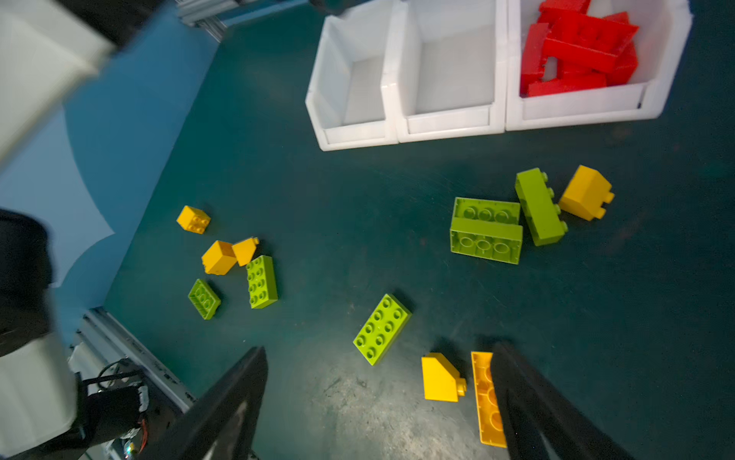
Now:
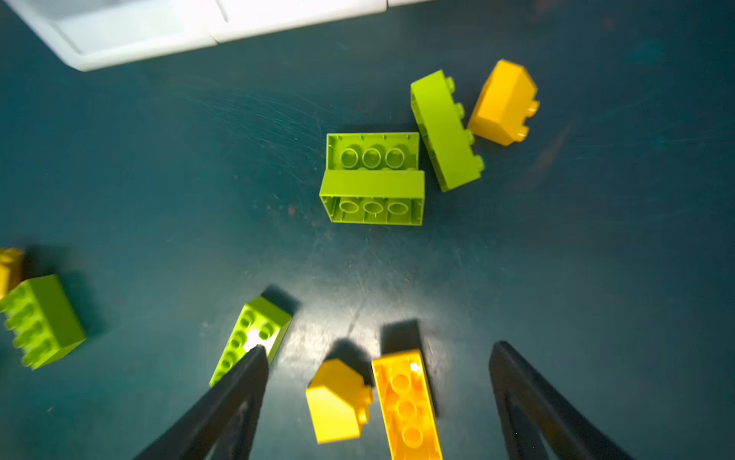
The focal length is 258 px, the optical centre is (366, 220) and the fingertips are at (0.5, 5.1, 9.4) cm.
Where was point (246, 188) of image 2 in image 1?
[395, 224]
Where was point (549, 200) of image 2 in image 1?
[628, 265]
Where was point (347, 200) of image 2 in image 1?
[466, 236]
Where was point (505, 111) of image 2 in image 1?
[585, 196]
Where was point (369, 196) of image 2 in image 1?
[482, 235]
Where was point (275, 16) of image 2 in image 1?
[436, 133]
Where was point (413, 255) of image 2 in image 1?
[509, 287]
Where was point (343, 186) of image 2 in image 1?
[464, 226]
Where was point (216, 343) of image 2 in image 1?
[357, 320]
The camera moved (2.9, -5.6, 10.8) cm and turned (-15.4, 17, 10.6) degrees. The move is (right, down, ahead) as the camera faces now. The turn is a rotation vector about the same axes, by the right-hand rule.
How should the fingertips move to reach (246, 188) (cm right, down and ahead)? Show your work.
In image 1: (395, 224)
Lens distortion: small
Without the rotation = (395, 224) rotated by (15.4, -17, -10.6) degrees = (311, 154)
Disparity in x = 311 - 246 = 65 px
Pixels from centre = 311 - 366 = -55 px
Depth = (focal length * move right - pixels from centre * move ahead) / disparity = (258 * 2.9 - (-55) * 10.8) / 65 = (748.2 - (-594)) / 65 = 1342.2 / 65 = 20.6 cm
Right of the camera ~ -9.6 cm
Down from the camera ~ -2.4 cm
From the fingertips = (right, down, depth) - fingertips = (-9.6, -2.4, 20.6) - (0.5, 5.1, 9.4) = (-10.1, -7.5, 11.2) cm
Between the fingers? no
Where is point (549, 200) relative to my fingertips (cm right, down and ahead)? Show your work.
In image 1: (628, 265)
Lens distortion: small
Without the rotation = (628, 265) rotated by (15.4, -17, -10.6) degrees = (505, 160)
Disparity in x = 505 - 549 = -44 px
Pixels from centre = 505 - 366 = 139 px
Depth = (focal length * move right - pixels from centre * move ahead) / disparity = (258 * 2.9 - 139 * 10.8) / (-44) = (748.2 - 1501.2) / (-44) = -753 / (-44) = 17.1 cm
Right of the camera = (x - centre x) * depth / focal length = (549 - 366) * 17.1 / 258 = 12.1 cm
Down from the camera = (y - centre y) * depth / focal length = (200 - 220) * 17.1 / 258 = -1.3 cm
From the fingertips = (right, down, depth) - fingertips = (12.1, -1.3, 17.1) - (0.5, 5.1, 9.4) = (11.6, -6.4, 7.7) cm
Between the fingers? no
